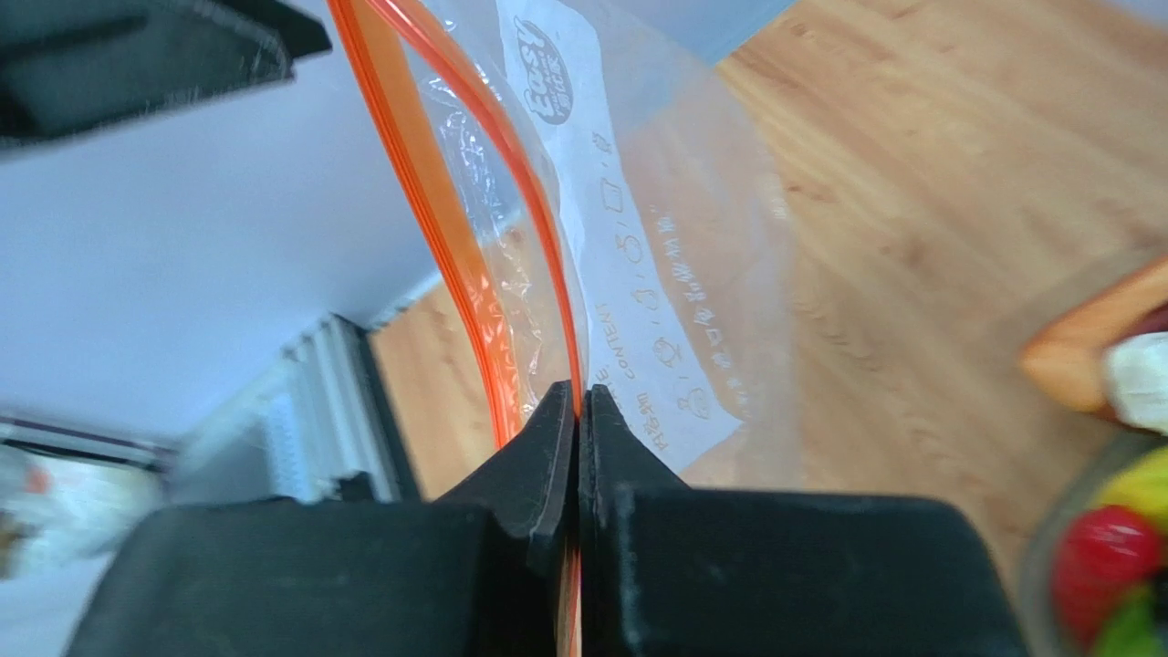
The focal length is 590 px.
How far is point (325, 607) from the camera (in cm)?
3.1
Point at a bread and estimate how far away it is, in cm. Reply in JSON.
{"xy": [1125, 313], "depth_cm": 28.1}
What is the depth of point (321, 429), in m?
0.648
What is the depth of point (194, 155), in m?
0.515
